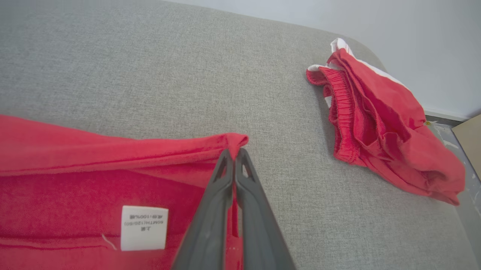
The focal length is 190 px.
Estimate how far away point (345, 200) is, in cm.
17.1
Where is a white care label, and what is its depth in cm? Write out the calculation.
Pixel: (144, 219)
Edges: (121, 227), (166, 230)
Size in pixels = √((166 - 121)² + (230 - 227)²) = 45 px
True size ≈ 2.7 cm
Distance = focal length × true size / size in pixels = 190 × 2.7 / 45 = 11.4 cm
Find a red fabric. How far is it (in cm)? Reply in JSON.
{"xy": [76, 173], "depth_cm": 13.1}
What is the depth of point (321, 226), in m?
0.156
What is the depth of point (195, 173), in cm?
14.0
